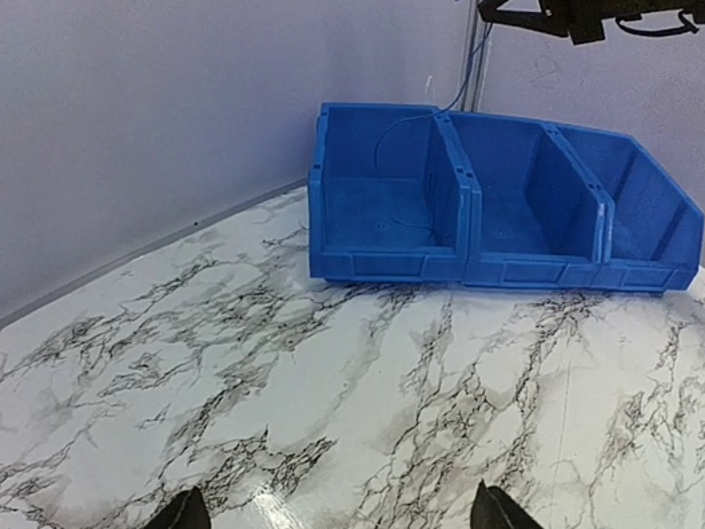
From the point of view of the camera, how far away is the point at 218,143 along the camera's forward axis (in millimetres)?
525

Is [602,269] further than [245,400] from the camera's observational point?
Yes

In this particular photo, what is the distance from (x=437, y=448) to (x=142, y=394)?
25.9cm

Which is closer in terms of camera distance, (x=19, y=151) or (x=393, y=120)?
(x=19, y=151)

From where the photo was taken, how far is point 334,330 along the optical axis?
0.427 metres

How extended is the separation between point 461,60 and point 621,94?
0.966ft

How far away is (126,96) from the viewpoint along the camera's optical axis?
1.355ft

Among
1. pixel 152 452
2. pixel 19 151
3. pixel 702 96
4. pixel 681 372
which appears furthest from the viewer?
pixel 702 96

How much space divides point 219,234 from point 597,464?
47.5cm

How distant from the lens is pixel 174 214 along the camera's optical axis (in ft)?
1.755

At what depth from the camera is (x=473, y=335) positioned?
42.7 cm

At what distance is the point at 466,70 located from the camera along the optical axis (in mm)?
764

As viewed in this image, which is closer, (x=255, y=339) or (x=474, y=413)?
(x=474, y=413)

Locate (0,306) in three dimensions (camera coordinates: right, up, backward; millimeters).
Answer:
(-412, -46, -415)

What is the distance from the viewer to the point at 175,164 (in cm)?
49.9

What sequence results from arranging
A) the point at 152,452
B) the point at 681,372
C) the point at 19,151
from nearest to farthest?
the point at 152,452, the point at 19,151, the point at 681,372

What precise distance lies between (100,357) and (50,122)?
9.56 inches

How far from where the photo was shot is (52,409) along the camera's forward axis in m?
0.337

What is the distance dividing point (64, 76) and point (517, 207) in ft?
1.877

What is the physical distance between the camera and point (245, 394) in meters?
0.370

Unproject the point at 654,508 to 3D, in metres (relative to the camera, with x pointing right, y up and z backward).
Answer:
(0.260, -0.203, -0.285)

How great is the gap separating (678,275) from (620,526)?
1.009 ft

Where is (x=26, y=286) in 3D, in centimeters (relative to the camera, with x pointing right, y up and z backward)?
(-38.0, -2.3, -43.0)
